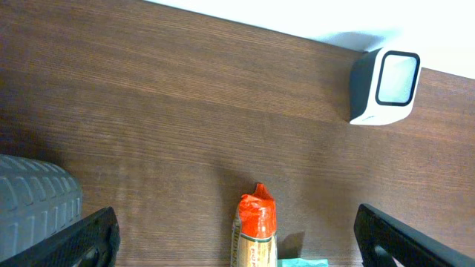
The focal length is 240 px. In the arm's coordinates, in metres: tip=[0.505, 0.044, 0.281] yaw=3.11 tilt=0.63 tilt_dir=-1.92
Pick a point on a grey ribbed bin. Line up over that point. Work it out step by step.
Grey ribbed bin: at (40, 190)
Where the gripper would land: (196, 180)
Offset right in the picture ≈ -0.155 m
Offset up in the picture ≈ -0.004 m
Picture right, in the arm's axes = (cos(yaw), sin(yaw)) = (cos(3.11), sin(3.11)) = (-1.000, 0.032)
Picture up, in the arm's axes = (-sin(yaw), cos(yaw)) = (-0.032, -1.000)
Move = offset right × picture right + offset up × picture up = -0.155 × (-1.000, 0.032) + (-0.004) × (-0.032, -1.000) = (0.155, -0.001) m
New position = tip + move = (0.505, 0.044) + (0.155, -0.001) = (0.660, 0.043) m
Distance to move = √(0.155² + (-0.001)²) = 0.155 m
Lined up already (within 0.02 m)? 0.155 ≥ 0.02, so no
